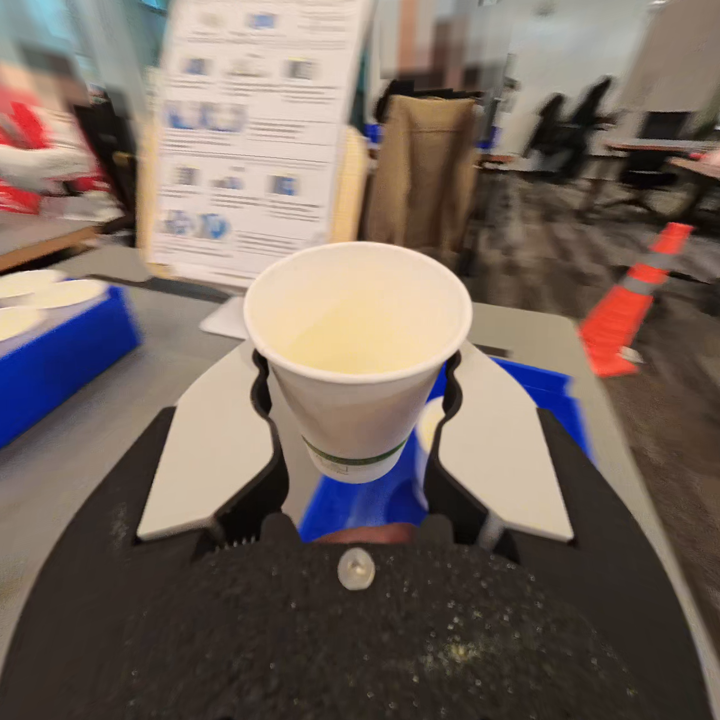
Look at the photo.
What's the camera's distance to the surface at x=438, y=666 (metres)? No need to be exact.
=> 0.04
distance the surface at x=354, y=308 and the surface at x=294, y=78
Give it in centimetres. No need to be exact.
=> 43
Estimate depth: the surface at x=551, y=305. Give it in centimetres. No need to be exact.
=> 206
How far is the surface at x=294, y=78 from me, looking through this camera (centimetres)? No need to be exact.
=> 40
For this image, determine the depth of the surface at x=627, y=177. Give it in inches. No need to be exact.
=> 133
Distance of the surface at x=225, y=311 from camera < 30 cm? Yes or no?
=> no
